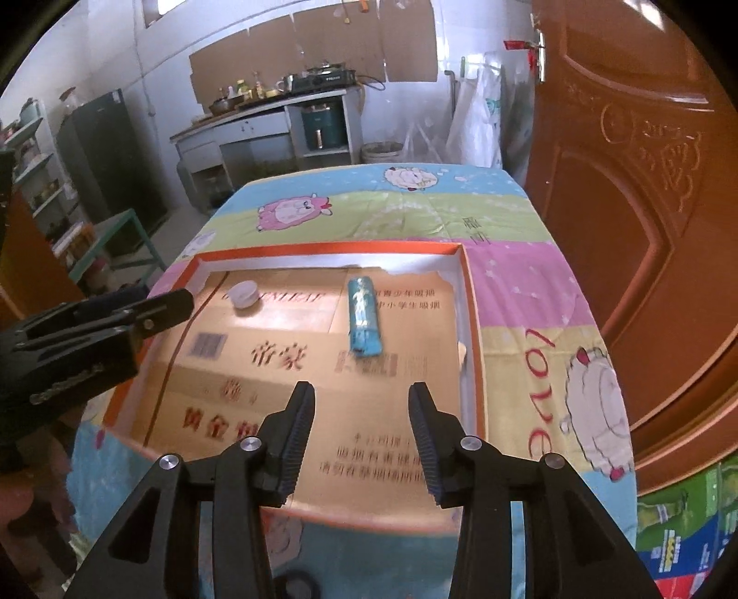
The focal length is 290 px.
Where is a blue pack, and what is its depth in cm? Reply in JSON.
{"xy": [363, 320], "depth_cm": 21.9}
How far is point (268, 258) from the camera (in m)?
0.289
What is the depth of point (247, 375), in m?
0.211
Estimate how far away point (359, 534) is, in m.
0.134
